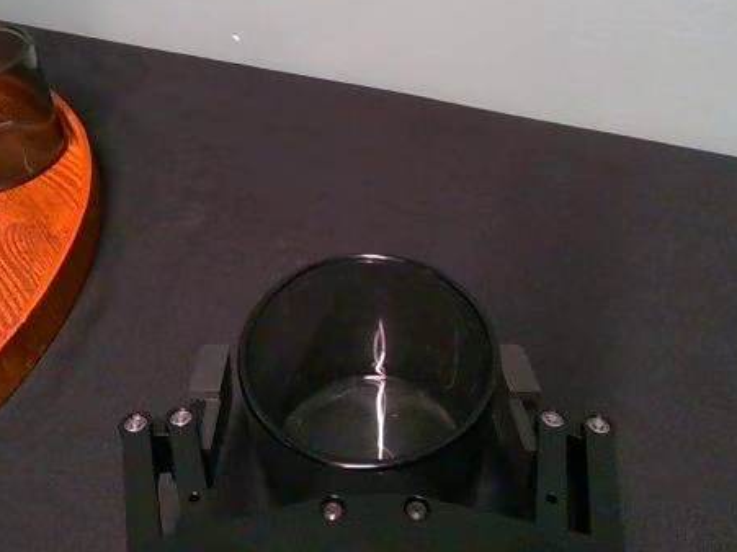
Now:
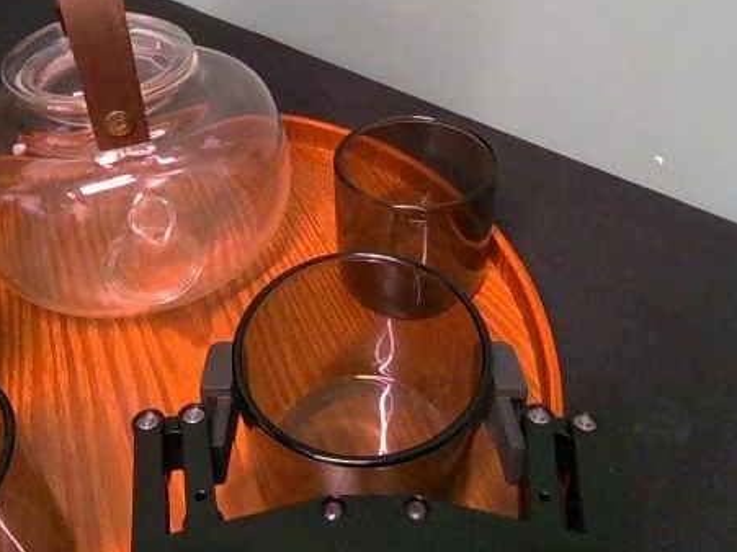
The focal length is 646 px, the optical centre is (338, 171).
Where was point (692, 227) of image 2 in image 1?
[252, 83]
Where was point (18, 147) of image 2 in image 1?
out of view
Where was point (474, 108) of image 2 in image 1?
[97, 29]
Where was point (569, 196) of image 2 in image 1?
[160, 80]
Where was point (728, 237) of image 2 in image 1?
[277, 85]
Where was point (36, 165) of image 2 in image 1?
out of view
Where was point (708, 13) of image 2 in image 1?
out of view
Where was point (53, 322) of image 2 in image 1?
out of view
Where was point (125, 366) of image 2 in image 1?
out of view
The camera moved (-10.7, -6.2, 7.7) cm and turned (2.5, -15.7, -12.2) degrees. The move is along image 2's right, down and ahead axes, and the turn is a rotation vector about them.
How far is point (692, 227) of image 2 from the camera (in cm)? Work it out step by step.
In image 1: (252, 83)
Lens distortion: small
Without the rotation = (252, 83) rotated by (-2.5, 15.7, 12.2) degrees = (446, 114)
Shift in x = 446 − 692 = -246 px
Pixels from centre = 446 − 338 = 108 px
Depth = (focal length × move right − pixels from centre × move ahead) / shift = (646 × (-10.7) − 108 × 7.7) / (-246) = (-6912.2 − 831.6) / (-246) = -7743.8 / (-246) = 31.5 cm
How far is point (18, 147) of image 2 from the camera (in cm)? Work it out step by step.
In image 1: out of view, so can't triangulate
Estimated depth ≈ 24.4 cm
